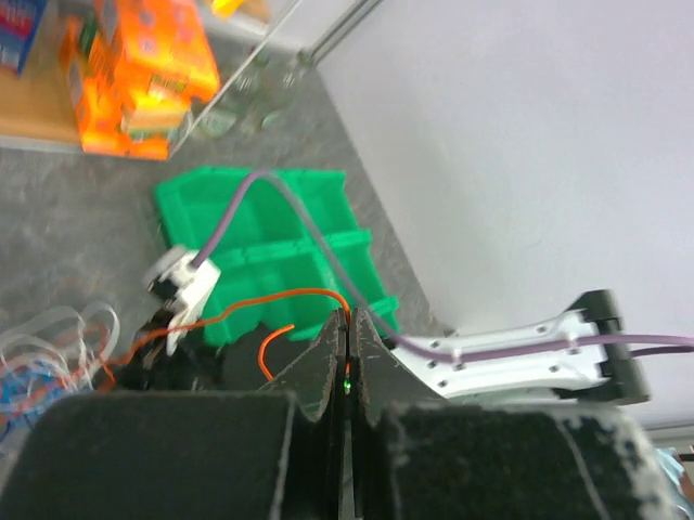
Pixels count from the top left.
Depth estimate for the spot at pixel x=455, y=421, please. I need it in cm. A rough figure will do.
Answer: That's 3 cm.
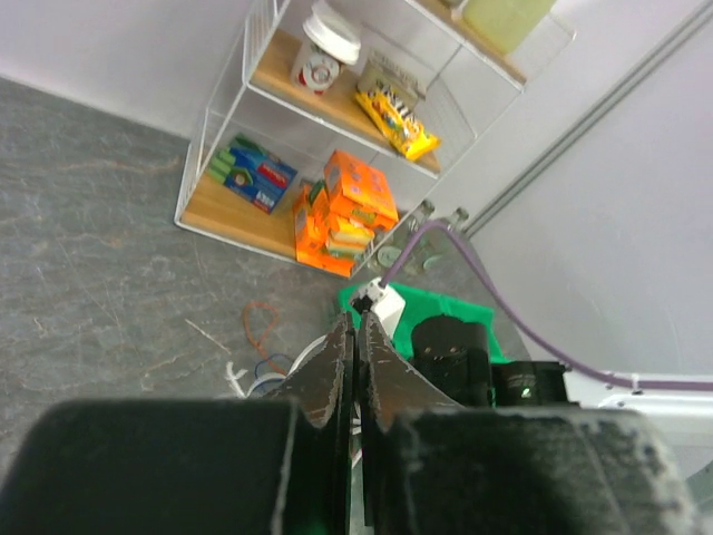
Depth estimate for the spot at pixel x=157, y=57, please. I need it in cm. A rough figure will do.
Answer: That's 66 cm.
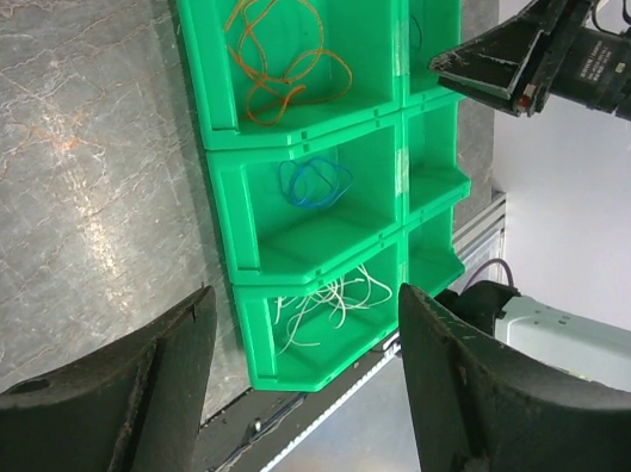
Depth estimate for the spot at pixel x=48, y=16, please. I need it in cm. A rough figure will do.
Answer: That's 29 cm.
